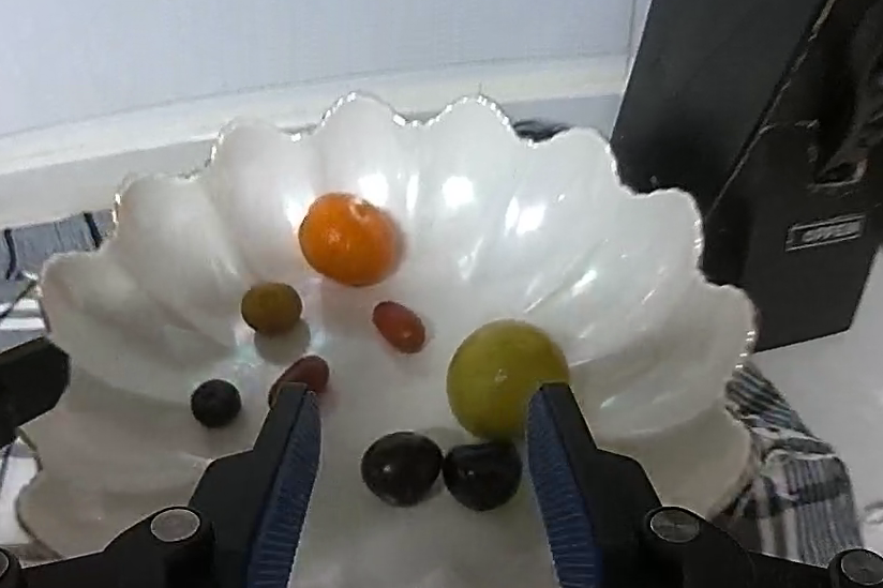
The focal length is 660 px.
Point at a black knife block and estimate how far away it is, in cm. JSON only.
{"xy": [737, 96], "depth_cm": 23.3}
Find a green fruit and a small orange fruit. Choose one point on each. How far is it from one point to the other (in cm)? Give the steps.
Green fruit: at (499, 366), depth ≈ 23.8 cm
Small orange fruit: at (350, 241), depth ≈ 31.3 cm
Gap across the image ≈ 7.6 cm
Depth gap = 31.3 − 23.8 = 7.5 cm
Distance = √(gap across the image² + depth gap²) = √(7.6² + 7.5²) = 10.7 cm
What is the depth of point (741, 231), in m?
0.251
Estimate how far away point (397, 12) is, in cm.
36.7
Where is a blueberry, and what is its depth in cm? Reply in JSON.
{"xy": [399, 468], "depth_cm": 22.5}
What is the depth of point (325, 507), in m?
0.240
